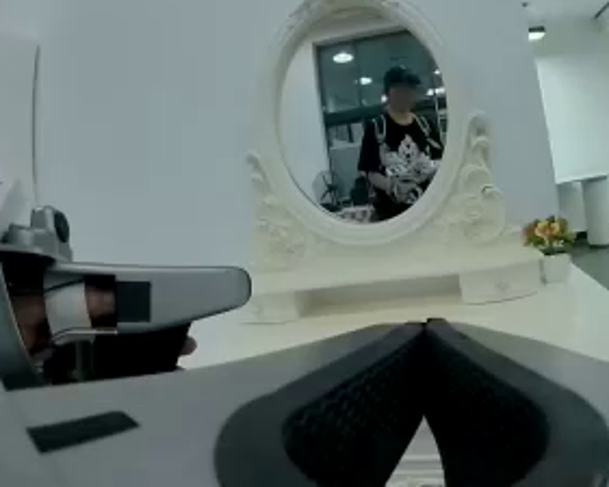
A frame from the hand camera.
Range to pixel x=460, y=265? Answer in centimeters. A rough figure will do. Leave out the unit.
62
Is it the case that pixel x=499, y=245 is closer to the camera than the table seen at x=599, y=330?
no
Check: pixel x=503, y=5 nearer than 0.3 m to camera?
no
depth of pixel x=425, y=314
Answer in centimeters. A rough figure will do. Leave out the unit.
66
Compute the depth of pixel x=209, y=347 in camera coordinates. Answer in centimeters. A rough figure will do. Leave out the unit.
77
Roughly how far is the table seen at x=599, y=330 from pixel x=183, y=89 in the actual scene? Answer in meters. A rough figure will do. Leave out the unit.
1.09
